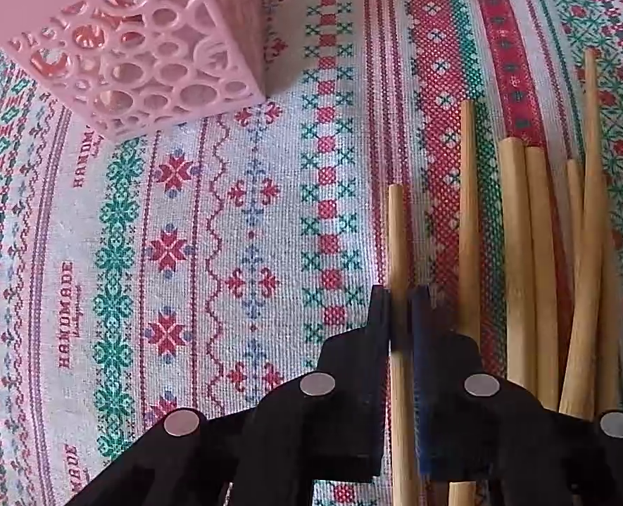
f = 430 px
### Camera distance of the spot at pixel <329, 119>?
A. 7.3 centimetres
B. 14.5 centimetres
B

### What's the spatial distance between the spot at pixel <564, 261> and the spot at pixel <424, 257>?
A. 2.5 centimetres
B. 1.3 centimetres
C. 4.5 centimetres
C

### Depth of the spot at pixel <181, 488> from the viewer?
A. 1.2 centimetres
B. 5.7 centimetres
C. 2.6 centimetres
B

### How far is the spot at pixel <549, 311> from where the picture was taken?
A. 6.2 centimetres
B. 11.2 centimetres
B

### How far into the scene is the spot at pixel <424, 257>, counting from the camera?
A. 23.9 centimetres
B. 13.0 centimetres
B

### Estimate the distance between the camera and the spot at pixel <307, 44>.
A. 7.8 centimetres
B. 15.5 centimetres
B

